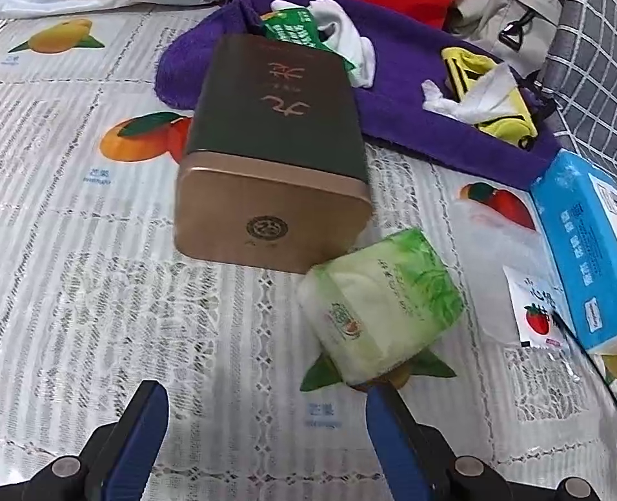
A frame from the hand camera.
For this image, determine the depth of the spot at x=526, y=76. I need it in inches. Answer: 16.8 inches
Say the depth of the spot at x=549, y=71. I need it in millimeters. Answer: 372 millimeters
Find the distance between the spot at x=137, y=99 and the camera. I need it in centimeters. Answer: 24.0 centimeters
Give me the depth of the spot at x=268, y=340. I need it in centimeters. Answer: 17.7 centimeters
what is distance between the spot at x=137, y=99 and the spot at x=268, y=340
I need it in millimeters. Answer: 186 millimeters
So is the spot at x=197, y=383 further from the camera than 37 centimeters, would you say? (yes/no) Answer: no
